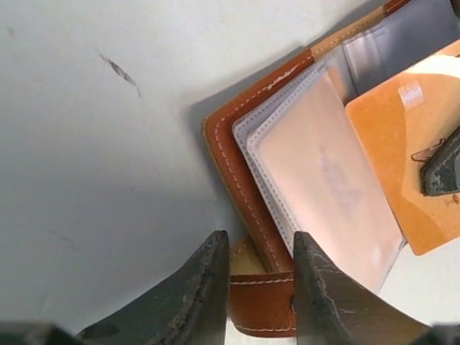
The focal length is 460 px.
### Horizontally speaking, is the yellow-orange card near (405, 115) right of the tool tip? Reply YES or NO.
YES

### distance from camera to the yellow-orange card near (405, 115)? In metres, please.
around 0.179 meters

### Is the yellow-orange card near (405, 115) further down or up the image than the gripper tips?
up

